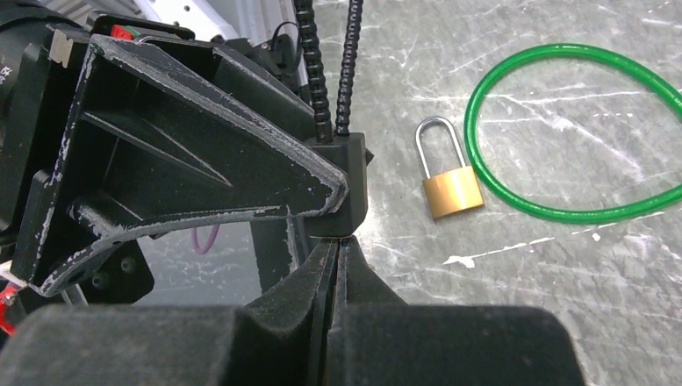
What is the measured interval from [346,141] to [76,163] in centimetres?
8.6

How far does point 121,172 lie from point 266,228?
1.206ft

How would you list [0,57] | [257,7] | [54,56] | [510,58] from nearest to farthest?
[54,56] → [0,57] → [510,58] → [257,7]

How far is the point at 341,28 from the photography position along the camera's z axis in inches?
19.97

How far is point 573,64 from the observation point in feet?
1.29

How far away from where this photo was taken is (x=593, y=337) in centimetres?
35.3

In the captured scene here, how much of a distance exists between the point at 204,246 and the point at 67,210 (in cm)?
41.8

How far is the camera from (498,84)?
16.57 inches

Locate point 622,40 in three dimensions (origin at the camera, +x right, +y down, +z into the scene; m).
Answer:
(0.293, -0.159, 0.381)

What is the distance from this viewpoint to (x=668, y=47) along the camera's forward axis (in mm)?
365

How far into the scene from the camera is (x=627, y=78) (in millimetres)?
374

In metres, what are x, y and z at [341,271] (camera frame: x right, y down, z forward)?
(0.000, 0.021, 0.101)

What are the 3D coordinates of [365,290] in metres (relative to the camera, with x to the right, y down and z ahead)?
(0.006, 0.022, 0.087)

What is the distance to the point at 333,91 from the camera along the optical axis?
0.50 meters

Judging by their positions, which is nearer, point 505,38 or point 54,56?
point 54,56

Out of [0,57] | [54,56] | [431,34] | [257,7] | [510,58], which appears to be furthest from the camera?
[257,7]

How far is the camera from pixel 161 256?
0.56 m

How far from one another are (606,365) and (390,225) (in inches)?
9.84

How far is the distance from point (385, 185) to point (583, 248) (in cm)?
21.6

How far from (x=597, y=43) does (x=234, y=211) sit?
0.44m

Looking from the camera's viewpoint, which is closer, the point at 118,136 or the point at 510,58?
the point at 118,136

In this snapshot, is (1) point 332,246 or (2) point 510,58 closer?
(1) point 332,246

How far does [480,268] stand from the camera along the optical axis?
15.76 inches
